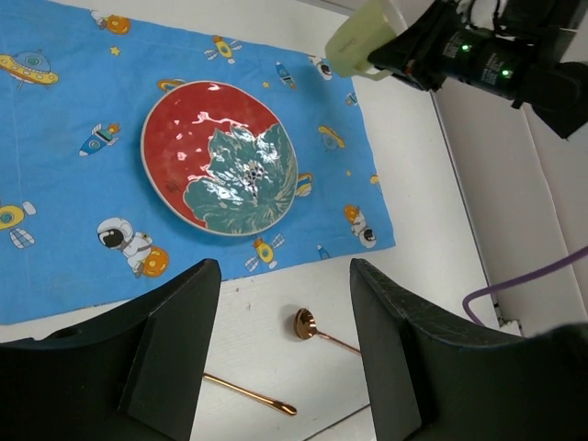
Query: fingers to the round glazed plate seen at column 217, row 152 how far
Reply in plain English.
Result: The distance from the fingertips to the round glazed plate seen at column 217, row 152 is 363 mm.
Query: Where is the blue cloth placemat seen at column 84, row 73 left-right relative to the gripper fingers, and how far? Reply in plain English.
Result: The side offset from the fingertips to the blue cloth placemat seen at column 84, row 73 works out to 242 mm to the left.
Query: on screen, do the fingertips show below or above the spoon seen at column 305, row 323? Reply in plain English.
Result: In the picture, the fingertips are above the spoon seen at column 305, row 323.
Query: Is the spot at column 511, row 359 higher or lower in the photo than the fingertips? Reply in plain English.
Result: In the photo, the spot at column 511, row 359 appears lower than the fingertips.
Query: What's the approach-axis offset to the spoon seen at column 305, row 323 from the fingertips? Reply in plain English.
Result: Looking down the gripper's axis, the fingertips are behind the spoon seen at column 305, row 323 by 118 mm.
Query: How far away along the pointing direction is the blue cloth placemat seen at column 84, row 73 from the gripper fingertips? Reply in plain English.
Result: In the pointing direction, the distance still to close between the jaws and the blue cloth placemat seen at column 84, row 73 is 322 mm.
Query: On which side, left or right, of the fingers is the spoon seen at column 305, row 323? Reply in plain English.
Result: In the photo, the spoon seen at column 305, row 323 is found to the right of the gripper.
